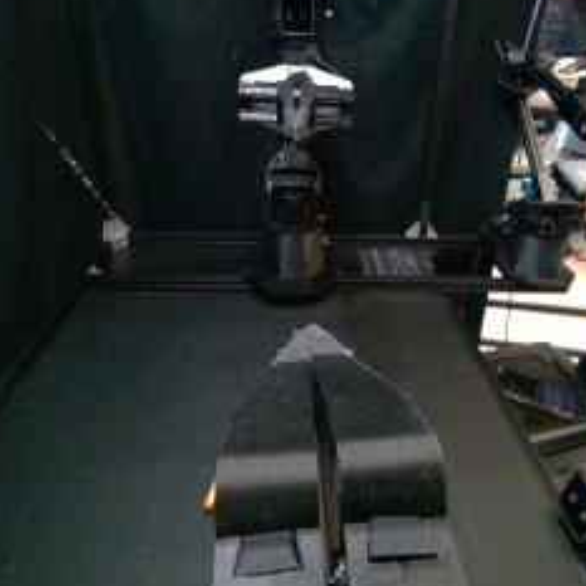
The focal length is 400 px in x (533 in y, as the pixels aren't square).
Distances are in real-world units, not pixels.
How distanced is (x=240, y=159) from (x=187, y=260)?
214 millimetres

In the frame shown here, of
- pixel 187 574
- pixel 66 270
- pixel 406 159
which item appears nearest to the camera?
pixel 187 574

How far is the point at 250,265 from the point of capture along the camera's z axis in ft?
2.739

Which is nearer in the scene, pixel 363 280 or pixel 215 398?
pixel 215 398

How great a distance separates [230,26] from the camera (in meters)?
0.824

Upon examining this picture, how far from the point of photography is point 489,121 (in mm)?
885

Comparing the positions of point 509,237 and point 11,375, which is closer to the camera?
point 11,375

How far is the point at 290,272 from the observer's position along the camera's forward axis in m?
0.783

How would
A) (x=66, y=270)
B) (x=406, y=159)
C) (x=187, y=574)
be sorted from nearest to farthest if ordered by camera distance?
(x=187, y=574) → (x=66, y=270) → (x=406, y=159)

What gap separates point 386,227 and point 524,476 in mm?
560

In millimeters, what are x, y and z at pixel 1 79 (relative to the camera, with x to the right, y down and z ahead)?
(-451, -248, 603)

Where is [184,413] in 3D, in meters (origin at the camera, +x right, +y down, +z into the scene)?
(-0.156, 0.130, 0.570)

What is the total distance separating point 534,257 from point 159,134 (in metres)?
0.840

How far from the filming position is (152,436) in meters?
0.539

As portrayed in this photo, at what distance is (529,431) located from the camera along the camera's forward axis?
79.7 cm

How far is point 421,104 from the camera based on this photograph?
870 mm

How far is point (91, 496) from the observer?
0.473 m

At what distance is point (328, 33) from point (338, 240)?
34.5cm

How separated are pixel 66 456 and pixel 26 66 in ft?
1.624

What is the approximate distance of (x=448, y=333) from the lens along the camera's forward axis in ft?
2.342

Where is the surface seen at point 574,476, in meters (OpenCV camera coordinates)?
(0.329, 0.161, 0.454)

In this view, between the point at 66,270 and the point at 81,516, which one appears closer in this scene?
the point at 81,516

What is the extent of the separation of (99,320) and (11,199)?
0.668ft
